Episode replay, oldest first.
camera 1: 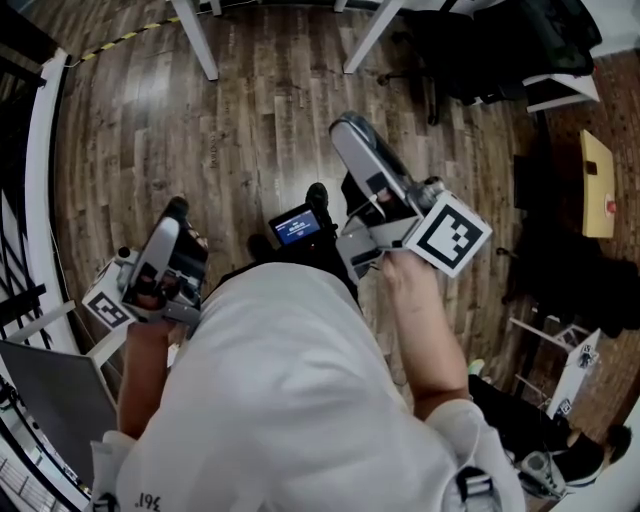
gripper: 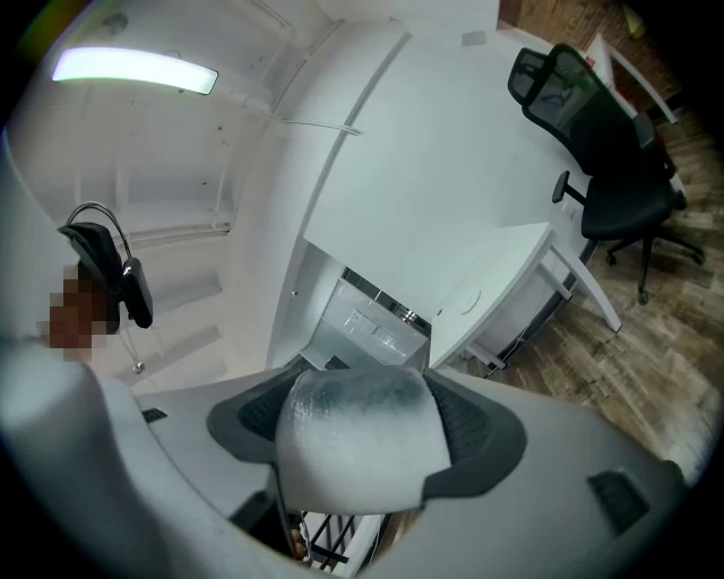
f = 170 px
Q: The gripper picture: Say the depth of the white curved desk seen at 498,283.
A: ~2.0 feet
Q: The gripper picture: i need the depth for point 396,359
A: ~13.7 feet
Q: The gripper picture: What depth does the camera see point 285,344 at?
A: ~15.8 feet
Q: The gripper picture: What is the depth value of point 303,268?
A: ~12.5 feet
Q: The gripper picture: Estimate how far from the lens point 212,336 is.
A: ~11.0 feet
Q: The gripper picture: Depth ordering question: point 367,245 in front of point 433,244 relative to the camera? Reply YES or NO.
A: NO
